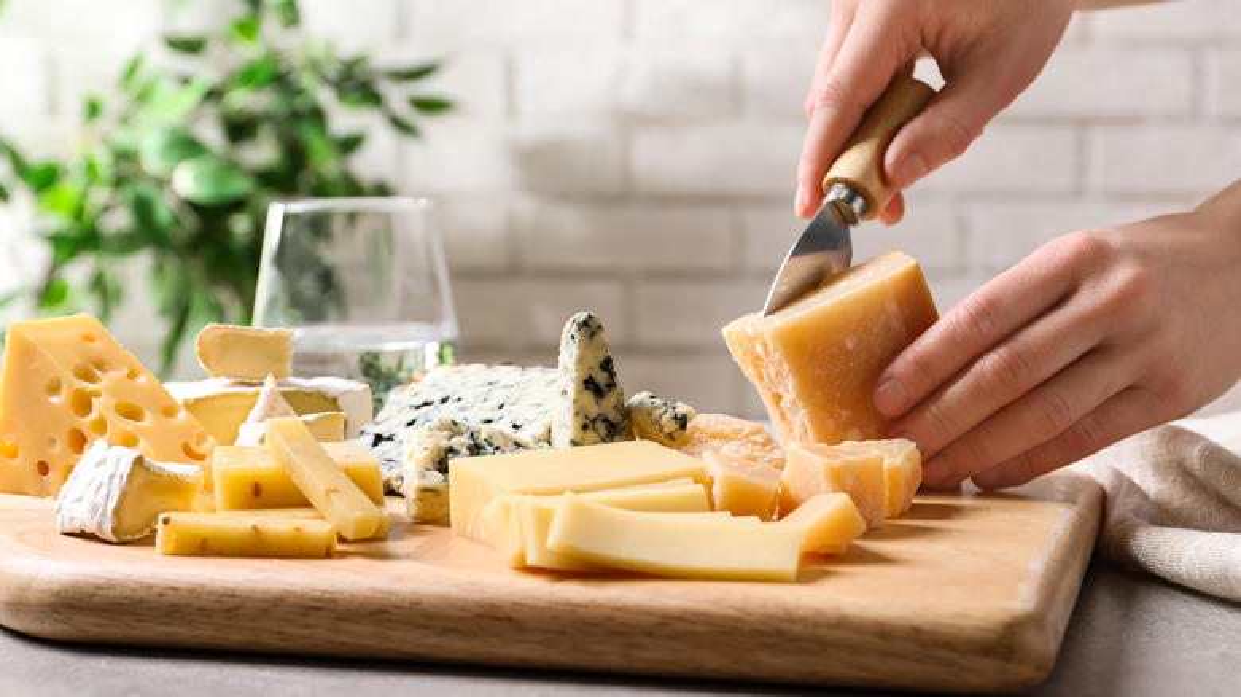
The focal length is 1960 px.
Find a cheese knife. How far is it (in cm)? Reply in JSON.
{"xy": [848, 196], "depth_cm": 67.6}
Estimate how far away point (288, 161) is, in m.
1.101
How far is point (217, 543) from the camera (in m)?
0.572
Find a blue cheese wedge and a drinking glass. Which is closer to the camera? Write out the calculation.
Blue cheese wedge: at (463, 406), depth ≈ 72.5 cm
Drinking glass: at (358, 288), depth ≈ 81.8 cm
Comparison: 72.5 < 81.8
Closer to the camera: blue cheese wedge
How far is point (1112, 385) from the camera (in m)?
0.651
